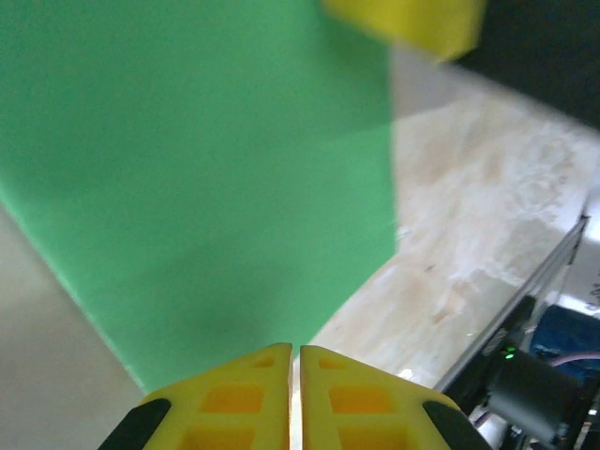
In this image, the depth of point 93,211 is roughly 6.5 centimeters.
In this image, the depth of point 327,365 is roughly 8.1 centimeters.
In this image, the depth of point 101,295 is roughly 7.1 centimeters.
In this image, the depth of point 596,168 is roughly 42.6 centimeters.
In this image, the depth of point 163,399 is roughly 6.5 centimeters.
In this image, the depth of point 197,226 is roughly 8.0 centimeters.
